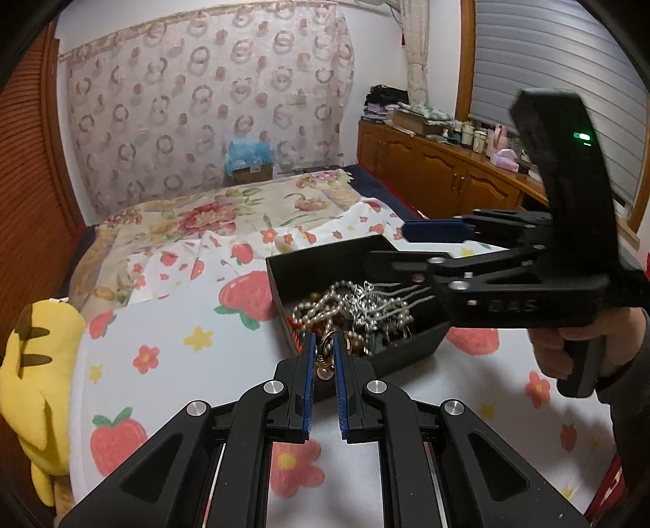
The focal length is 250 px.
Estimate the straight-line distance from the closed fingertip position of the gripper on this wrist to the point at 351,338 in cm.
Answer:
7.0

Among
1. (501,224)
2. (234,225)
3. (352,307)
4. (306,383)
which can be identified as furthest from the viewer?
(234,225)

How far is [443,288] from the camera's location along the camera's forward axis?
10.1 centimetres

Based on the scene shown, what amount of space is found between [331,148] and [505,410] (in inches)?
84.61

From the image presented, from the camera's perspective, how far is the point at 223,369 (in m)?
0.20

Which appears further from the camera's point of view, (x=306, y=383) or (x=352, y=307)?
(x=352, y=307)

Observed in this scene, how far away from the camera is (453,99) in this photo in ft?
4.51

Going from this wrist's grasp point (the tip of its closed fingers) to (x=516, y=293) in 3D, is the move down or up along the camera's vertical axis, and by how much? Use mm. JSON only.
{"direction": "up", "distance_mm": 28}

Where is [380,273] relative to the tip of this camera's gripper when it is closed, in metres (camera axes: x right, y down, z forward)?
(0.034, -0.037, 0.019)

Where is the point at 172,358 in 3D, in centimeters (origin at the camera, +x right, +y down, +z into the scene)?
(-15.1, 8.1, 20.4)

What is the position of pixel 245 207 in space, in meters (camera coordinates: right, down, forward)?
(-0.349, -0.302, 1.031)

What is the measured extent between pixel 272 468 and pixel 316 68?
7.184 feet

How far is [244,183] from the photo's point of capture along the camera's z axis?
1664 millimetres

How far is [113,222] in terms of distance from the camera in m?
0.86

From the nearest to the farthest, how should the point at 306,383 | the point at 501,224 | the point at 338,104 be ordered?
the point at 306,383, the point at 501,224, the point at 338,104

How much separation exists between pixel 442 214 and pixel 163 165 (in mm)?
2027

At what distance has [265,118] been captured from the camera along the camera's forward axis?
161.8 cm

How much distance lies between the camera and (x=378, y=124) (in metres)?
1.76

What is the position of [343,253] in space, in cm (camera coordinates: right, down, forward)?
(1.9, -2.4, 25.8)

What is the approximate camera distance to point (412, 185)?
63.94 inches

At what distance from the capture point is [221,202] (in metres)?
1.06

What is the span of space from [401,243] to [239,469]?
35.4cm

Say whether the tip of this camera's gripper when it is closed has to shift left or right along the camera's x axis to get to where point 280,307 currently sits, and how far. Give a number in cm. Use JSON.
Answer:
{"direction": "left", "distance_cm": 3.4}

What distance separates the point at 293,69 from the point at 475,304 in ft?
6.84

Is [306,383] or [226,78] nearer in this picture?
[306,383]

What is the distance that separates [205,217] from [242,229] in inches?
8.95

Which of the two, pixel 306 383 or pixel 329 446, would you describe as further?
pixel 329 446
